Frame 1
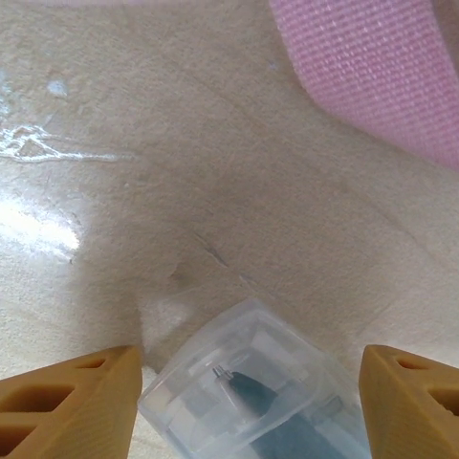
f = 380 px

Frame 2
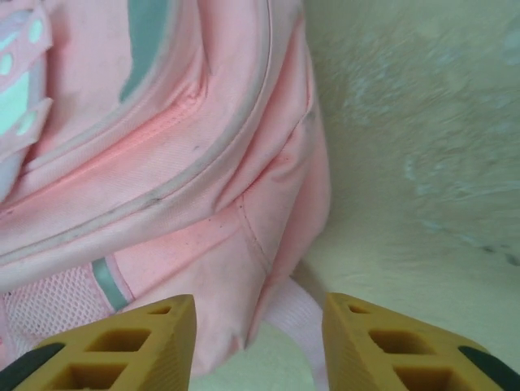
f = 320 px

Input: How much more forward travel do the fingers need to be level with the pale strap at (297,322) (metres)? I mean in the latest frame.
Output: 0.049 m.
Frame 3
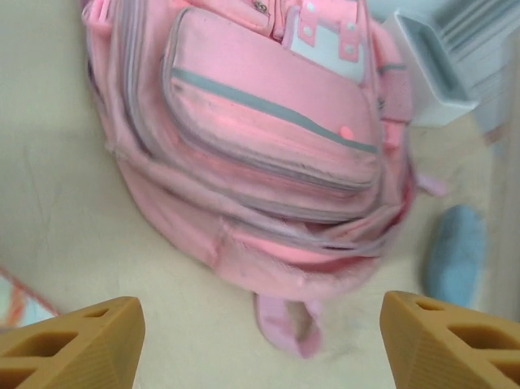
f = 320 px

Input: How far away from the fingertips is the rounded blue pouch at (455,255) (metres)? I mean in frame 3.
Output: 0.358 m.
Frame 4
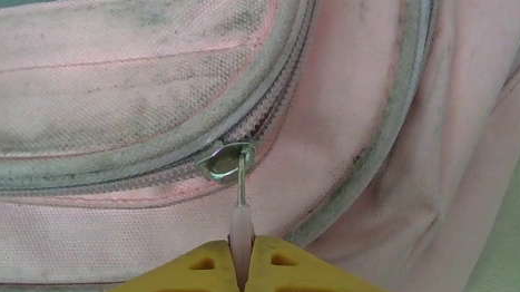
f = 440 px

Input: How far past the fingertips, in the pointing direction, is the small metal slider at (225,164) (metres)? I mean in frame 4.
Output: 0.016 m.
